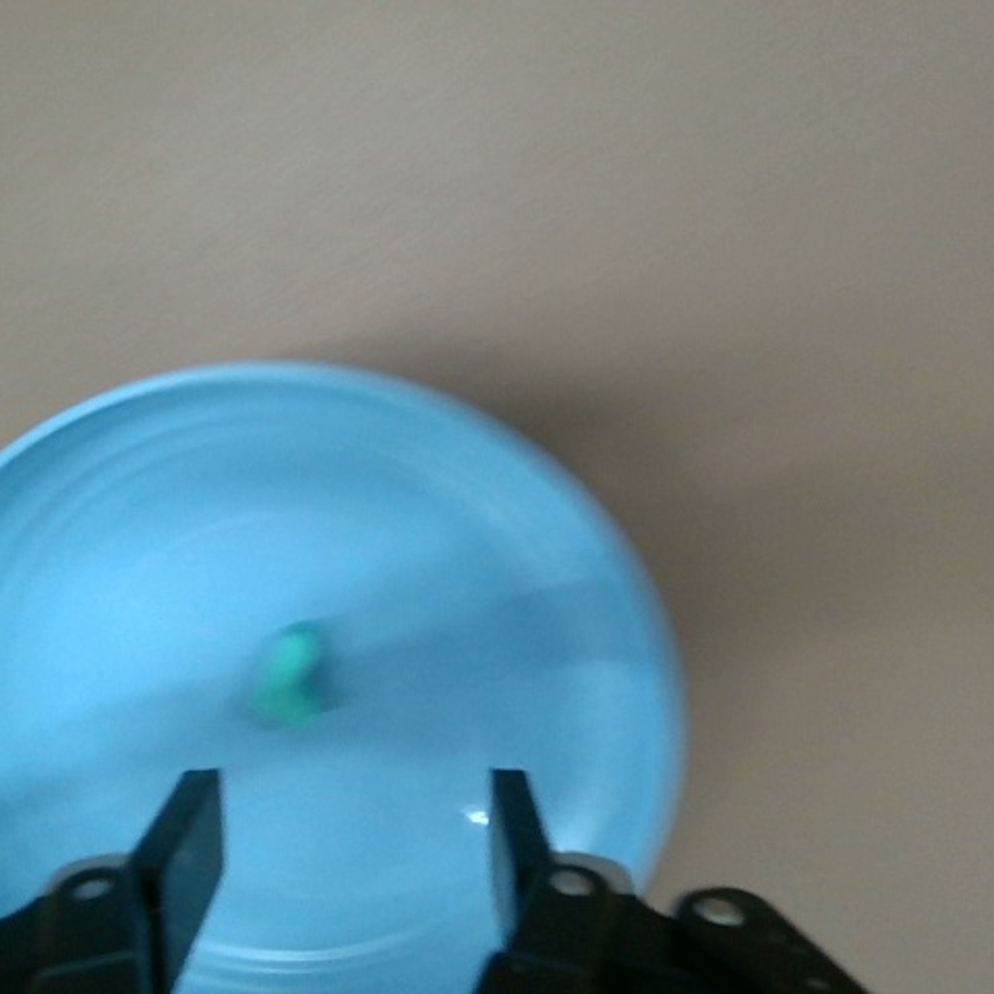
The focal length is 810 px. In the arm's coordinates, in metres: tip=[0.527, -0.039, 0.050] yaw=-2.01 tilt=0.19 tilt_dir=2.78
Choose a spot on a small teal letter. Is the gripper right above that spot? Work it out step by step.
Small teal letter: pixel (288, 678)
Where the gripper would land: (362, 684)
Error right in the picture ≈ -0.019 m
Error up in the picture ≈ 0.004 m
Picture right, in the arm's axes = (cos(yaw), sin(yaw)) = (cos(-2.01), sin(-2.01)) = (-0.425, -0.905)
Picture up, in the arm's axes = (-sin(yaw), cos(yaw)) = (0.905, -0.425)
Move = error right · picture right + error up · picture up = -0.019 · (-0.425, -0.905) + 0.004 · (0.905, -0.425) = (0.012, 0.015) m
New position = tip + move = (0.527, -0.039) + (0.012, 0.015) = (0.539, -0.024) m
Length of the move = √(0.012² + 0.015²) = 0.019 m
Lined up (within 0.02 m)? 0.019 < 0.02, so yes
